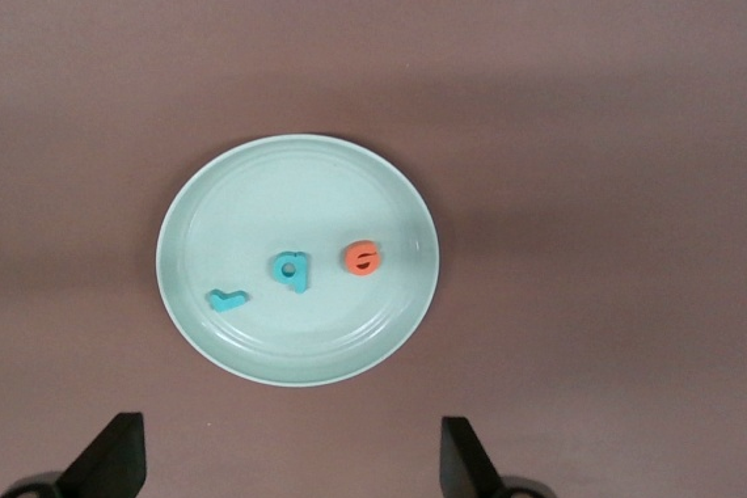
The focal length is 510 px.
### Would a 10 inches slot accommodate the pale green plate at (x=308, y=194) widthwise?
Yep.

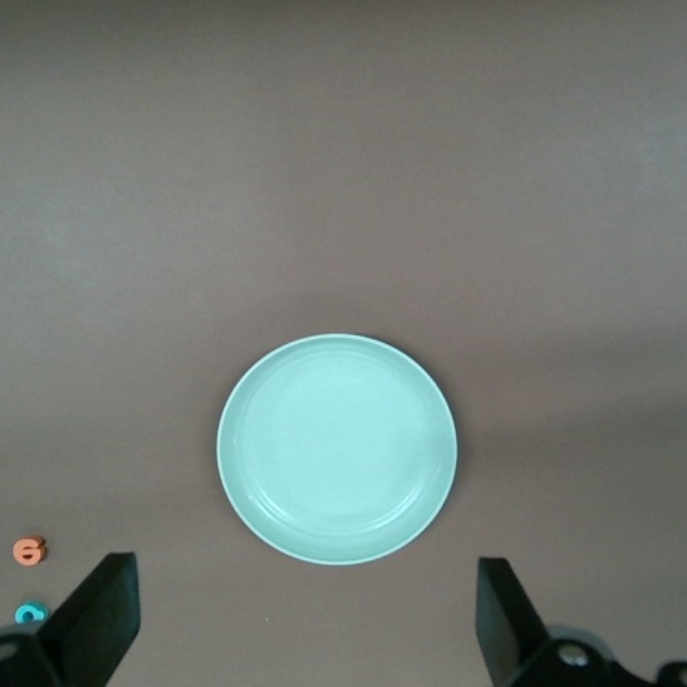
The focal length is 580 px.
### Would a 20 inches slot accommodate the blue plate at (x=339, y=435) widthwise?
Yep.

